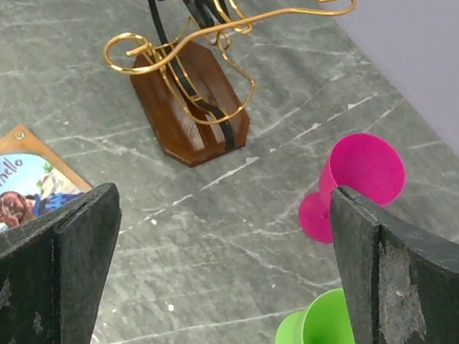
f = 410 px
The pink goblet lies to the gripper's right.
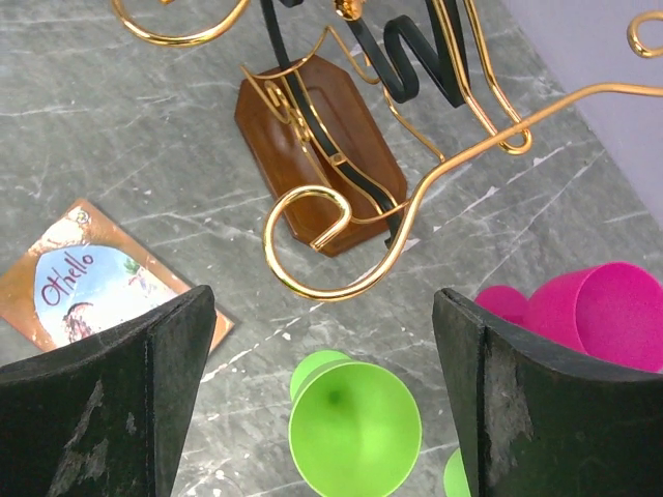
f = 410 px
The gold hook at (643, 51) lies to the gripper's right.
